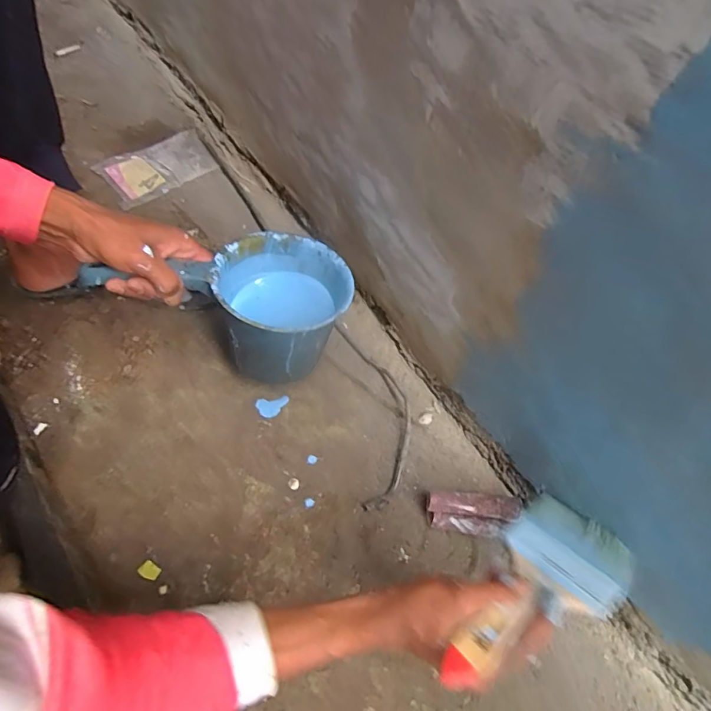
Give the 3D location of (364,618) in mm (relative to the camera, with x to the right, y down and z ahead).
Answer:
(7, 207, 366)

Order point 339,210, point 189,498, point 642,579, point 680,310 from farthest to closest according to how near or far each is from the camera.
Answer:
point 339,210, point 189,498, point 642,579, point 680,310

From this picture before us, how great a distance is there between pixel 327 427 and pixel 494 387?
0.20m

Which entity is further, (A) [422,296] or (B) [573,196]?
(A) [422,296]

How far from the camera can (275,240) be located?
20.28 inches

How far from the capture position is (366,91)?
40.4cm

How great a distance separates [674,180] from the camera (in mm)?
234

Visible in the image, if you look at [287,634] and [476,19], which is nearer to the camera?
[476,19]

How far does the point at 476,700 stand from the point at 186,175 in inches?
30.55

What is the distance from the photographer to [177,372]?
0.57 m

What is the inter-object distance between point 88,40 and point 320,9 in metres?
0.75

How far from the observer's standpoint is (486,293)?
1.326 ft

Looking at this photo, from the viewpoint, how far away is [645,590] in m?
0.41

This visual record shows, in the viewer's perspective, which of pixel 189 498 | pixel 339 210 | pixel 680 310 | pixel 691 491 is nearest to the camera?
pixel 680 310

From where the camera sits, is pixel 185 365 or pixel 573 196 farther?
pixel 185 365

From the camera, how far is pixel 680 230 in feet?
0.80

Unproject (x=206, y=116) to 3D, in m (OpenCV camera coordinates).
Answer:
(-0.251, -0.404, 0.786)

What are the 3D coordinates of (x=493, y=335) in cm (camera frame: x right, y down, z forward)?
(12.5, -1.9, 42.4)

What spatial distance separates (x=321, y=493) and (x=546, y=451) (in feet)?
0.80

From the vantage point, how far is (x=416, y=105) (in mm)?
364

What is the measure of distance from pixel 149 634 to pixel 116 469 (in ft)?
0.70

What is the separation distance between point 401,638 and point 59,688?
0.23 m

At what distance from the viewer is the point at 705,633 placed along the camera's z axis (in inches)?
14.84
